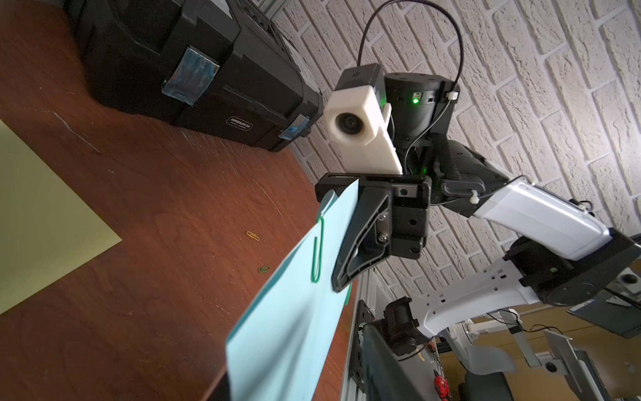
Verify: the point at <206, 165> has smaller depth from the camera than the point at <190, 256>.
no

How far from the camera would you say the point at <159, 312> is? Say it as you would aloud.
two hundred forty-one millimetres

The point at <91, 54> vs the point at <172, 358>, which is nearer the lens?
the point at <172, 358>

Report the point-to-point distance between the point at <91, 54> and the point at <206, 165>. Say it as you would aloud.
one hundred seventy-seven millimetres

how far is the point at <190, 256> from the point at <159, 312> in real life
Say it as you would aloud.
seventy-one millimetres

Any idea how far the point at <187, 147> is from the point at <110, 155>? Say it as you would aloud.
one hundred eleven millimetres

Does the point at <187, 147> or the point at <110, 155> sit farther from the camera?
the point at <187, 147>

